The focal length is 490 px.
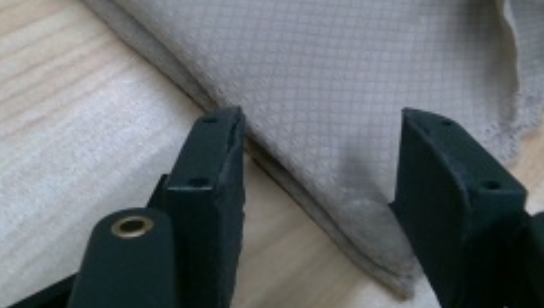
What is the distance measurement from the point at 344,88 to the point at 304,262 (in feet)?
0.133

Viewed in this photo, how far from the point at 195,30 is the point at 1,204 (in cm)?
5.4

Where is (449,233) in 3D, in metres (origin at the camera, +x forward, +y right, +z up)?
(0.073, 0.027, -0.012)

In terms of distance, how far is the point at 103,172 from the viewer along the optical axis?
10.8 cm

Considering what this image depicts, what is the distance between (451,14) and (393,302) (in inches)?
3.39

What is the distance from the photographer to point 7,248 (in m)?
0.098

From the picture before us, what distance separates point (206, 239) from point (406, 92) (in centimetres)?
7.0

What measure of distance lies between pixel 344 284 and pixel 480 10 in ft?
0.317

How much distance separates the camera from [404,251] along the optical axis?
0.099 m

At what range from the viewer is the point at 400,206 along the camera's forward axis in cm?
9.2

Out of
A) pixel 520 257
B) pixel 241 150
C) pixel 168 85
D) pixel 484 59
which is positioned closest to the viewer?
pixel 520 257

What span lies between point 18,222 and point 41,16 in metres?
0.053

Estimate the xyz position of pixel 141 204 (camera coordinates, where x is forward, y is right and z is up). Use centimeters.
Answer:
(10.7, -2.9, -1.1)

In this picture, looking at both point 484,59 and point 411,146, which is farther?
point 484,59

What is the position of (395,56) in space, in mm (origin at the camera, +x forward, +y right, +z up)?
(124, 32, 25)

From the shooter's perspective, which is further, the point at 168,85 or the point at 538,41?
the point at 538,41

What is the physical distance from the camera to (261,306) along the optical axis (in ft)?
0.340

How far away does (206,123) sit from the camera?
88 millimetres

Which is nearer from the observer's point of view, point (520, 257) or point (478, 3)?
point (520, 257)

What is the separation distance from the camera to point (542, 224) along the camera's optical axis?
64mm

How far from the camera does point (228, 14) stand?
10.8cm

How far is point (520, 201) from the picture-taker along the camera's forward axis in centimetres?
6.7

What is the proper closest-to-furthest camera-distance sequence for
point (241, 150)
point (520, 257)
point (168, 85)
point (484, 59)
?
point (520, 257), point (241, 150), point (168, 85), point (484, 59)
